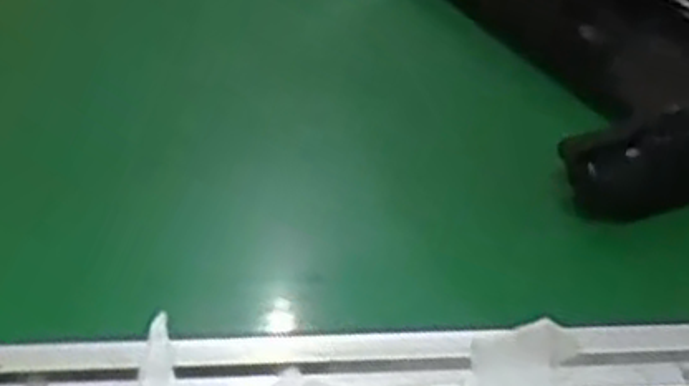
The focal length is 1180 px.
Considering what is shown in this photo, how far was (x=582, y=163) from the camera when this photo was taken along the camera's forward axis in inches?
21.20

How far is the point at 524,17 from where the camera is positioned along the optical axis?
736mm

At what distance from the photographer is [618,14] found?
73.2 centimetres

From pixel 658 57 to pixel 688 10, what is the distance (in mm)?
56

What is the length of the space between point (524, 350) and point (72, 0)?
2.304 feet

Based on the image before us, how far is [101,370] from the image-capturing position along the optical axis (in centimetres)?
46.6

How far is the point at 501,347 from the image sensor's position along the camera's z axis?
43.2cm

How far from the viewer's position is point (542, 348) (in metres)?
0.437

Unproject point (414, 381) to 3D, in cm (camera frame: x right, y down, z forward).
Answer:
(2.6, 6.8, 43.1)

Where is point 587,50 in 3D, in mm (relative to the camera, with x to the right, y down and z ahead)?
(147, -86, 703)

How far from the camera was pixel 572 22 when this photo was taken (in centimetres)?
71.8

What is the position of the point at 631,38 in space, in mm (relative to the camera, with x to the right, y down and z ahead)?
(176, -94, 707)

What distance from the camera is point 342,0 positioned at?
821mm

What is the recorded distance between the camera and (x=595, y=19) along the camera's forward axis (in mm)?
721
